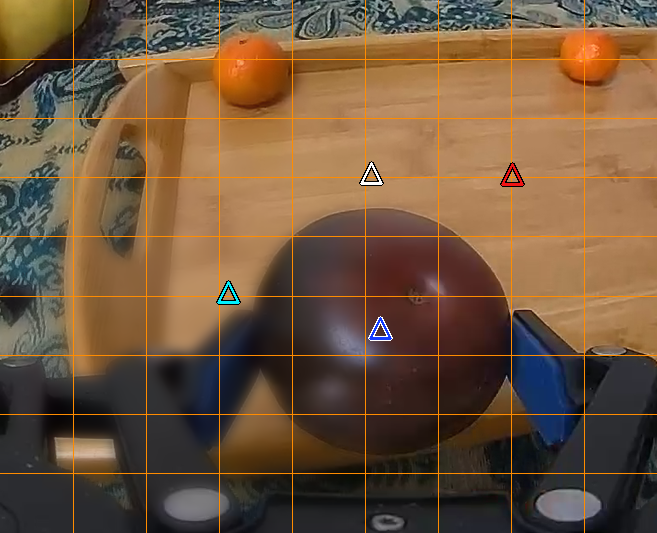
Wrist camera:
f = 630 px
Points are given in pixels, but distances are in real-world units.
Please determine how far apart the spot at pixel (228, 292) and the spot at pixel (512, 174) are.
approx. 147 mm
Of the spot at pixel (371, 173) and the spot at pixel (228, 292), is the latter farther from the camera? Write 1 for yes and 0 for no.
0
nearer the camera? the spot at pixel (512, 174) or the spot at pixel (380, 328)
the spot at pixel (380, 328)
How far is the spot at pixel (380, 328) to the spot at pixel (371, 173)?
approx. 181 mm
